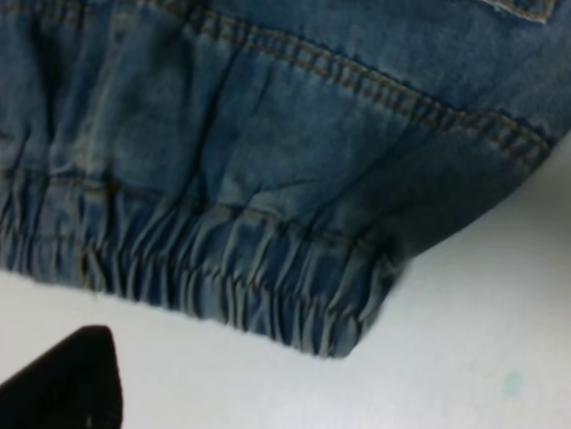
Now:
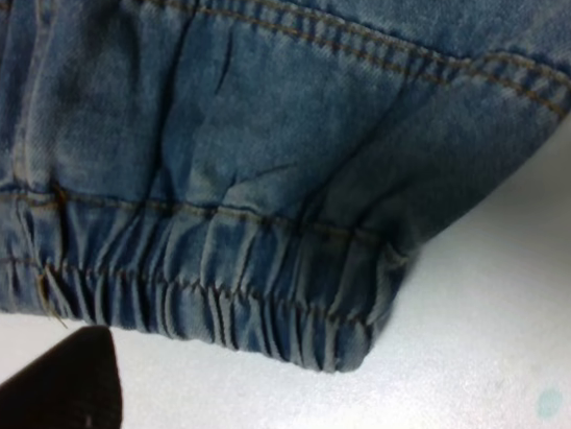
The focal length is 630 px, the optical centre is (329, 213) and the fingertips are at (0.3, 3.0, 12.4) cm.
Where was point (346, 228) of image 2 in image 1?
[350, 238]
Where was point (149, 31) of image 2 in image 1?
[202, 57]
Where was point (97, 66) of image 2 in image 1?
[157, 80]
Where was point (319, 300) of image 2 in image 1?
[321, 295]
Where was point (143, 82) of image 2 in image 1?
[193, 99]
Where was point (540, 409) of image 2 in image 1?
[505, 389]
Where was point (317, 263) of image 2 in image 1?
[322, 265]
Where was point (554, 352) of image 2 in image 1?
[517, 344]
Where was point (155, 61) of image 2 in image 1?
[205, 82]
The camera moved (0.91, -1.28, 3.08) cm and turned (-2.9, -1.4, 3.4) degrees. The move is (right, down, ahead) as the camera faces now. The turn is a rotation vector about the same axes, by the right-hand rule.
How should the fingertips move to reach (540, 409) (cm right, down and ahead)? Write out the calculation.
Same point in image 1: (505, 389)
Lens distortion: small
Without the rotation = (505, 389) rotated by (2.9, 1.4, -3.4) degrees = (529, 345)
Parallax in y = 345 - 409 = -64 px
Pixels from centre = 345 - 213 = 132 px
Depth = (focal length * move down - pixels from centre * move ahead) / parallax = (630 * (-1.28) - 132 * 3.08) / (-64) = (-806.4 - 406.56) / (-64) = -1212.96 / (-64) = 19.0 cm
Right of the camera: about 6.2 cm
Down from the camera: about 5.8 cm
Offset = (right, down, depth) - fingertips = (6.2, 5.8, 19.0) - (0.3, 3.0, 12.4) = (5.9, 2.8, 6.6) cm
Between the fingers? no
